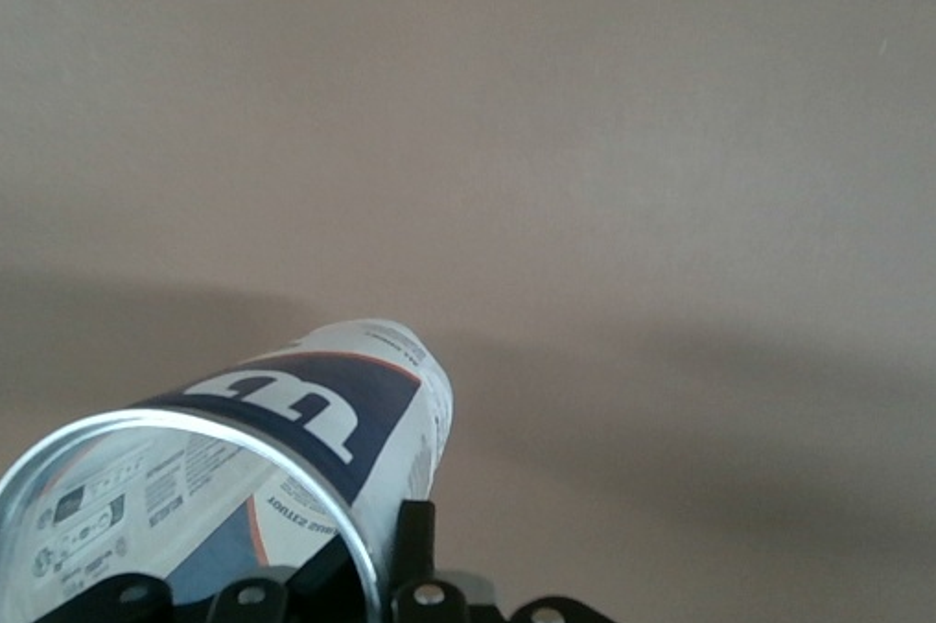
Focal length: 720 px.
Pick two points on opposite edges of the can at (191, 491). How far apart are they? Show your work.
Real span ≈ 7.6 cm
Edge pixels: (24, 453), (392, 537)
Span in the image = sqrt((392 - 24)^2 + (537 - 453)^2) = 377 px
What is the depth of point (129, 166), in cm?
40.8
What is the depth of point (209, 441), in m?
0.217
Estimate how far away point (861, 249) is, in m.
0.471
